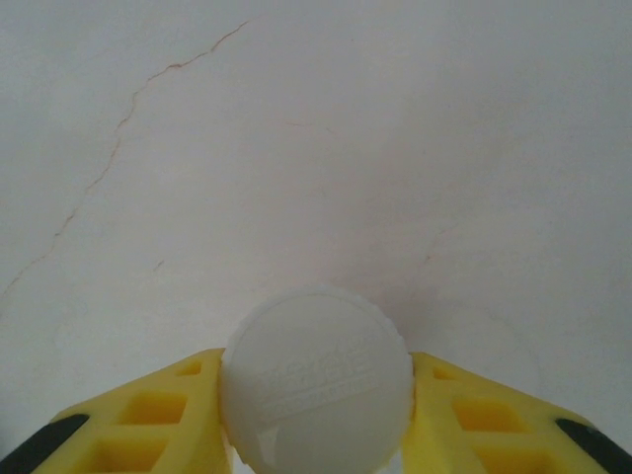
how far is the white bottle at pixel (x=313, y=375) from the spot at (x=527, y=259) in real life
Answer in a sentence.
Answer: The actual distance between the spot at (x=527, y=259) and the white bottle at pixel (x=313, y=375) is close to 110 millimeters.
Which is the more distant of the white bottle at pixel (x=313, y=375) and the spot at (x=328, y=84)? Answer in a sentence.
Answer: For the white bottle at pixel (x=313, y=375) versus the spot at (x=328, y=84), the deeper object is the spot at (x=328, y=84).
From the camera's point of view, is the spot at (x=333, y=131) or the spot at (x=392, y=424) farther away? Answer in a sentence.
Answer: Of the pair the spot at (x=392, y=424) and the spot at (x=333, y=131), the one farther out is the spot at (x=333, y=131).
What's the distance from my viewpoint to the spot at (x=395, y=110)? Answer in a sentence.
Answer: Measured from the camera, the spot at (x=395, y=110) is 175 millimeters away.
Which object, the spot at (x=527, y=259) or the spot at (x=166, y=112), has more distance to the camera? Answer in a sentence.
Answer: Between the spot at (x=527, y=259) and the spot at (x=166, y=112), the one lying at greater depth is the spot at (x=166, y=112).
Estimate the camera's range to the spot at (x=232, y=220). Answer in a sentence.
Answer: Looking through the camera, the spot at (x=232, y=220) is about 181 millimeters away.
